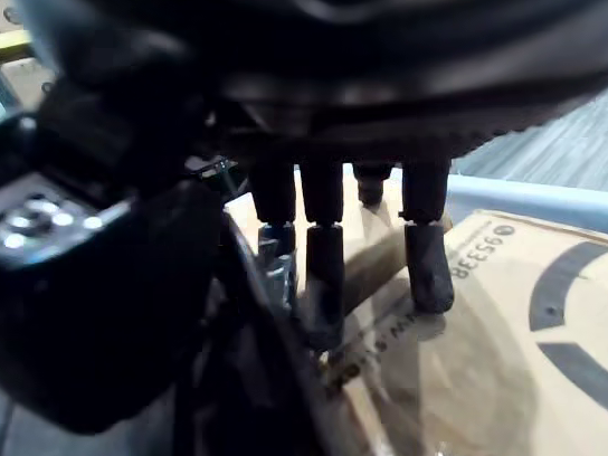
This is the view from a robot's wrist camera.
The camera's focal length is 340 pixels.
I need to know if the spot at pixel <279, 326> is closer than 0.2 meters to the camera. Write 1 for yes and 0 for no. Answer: 1
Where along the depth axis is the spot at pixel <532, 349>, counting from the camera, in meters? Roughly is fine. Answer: It's 0.10 meters away.
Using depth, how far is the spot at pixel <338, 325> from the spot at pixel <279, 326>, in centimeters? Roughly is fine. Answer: It comes to 2 centimeters.
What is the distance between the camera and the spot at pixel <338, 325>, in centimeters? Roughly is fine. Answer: Around 10 centimeters.
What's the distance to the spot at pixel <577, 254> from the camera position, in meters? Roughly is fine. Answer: It's about 0.13 meters away.
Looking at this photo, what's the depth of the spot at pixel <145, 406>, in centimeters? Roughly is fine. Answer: The camera is 7 centimeters from the spot at pixel <145, 406>.
